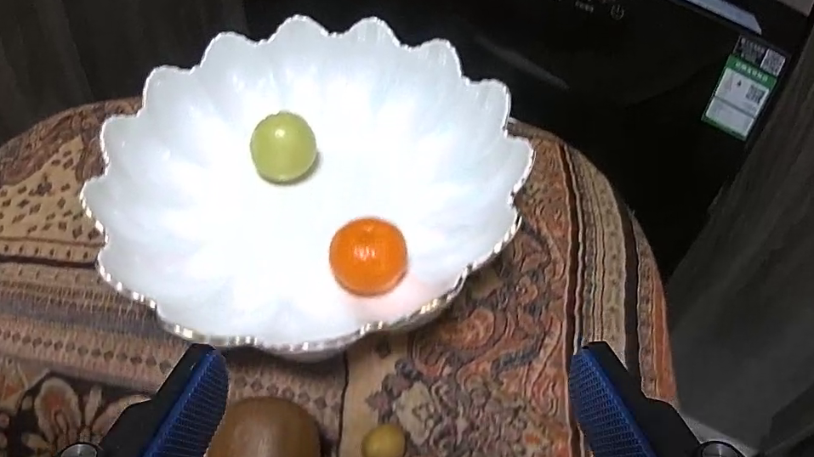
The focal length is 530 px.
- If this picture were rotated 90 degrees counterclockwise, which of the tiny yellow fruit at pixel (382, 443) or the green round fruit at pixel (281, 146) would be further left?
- the green round fruit
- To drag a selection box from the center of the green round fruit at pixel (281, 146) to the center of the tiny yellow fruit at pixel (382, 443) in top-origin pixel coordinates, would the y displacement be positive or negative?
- positive
